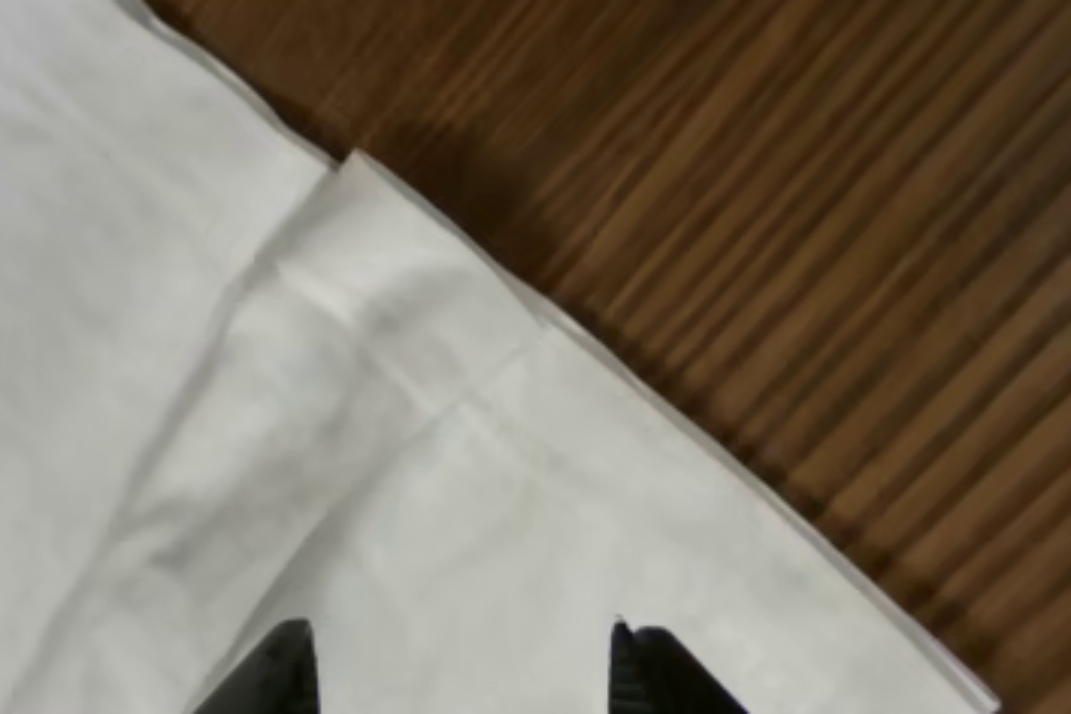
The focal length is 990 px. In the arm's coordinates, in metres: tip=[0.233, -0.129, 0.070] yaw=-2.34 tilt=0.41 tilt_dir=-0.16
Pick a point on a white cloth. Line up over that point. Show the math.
White cloth: pixel (43, 388)
Spot straight below the gripper: (600, 460)
Error right in the picture ≈ -0.117 m
Error up in the picture ≈ 0.007 m
Picture right, in the arm's axes = (cos(yaw), sin(yaw)) = (cos(-2.34), sin(-2.34)) = (-0.696, -0.718)
Picture up, in the arm's axes = (-sin(yaw), cos(yaw)) = (0.718, -0.696)
Move = error right × picture right + error up × picture up = -0.117 × (-0.696, -0.718) + 0.007 × (0.718, -0.696) = (0.086, 0.079) m
Target = tip + move = (0.233, -0.129) + (0.086, 0.079) = (0.319, -0.050) m
Length of the move = √(0.086² + 0.079²) = 0.117 m
Lined up before moving (within 0.02 m)? 0.117 ≥ 0.02, so no
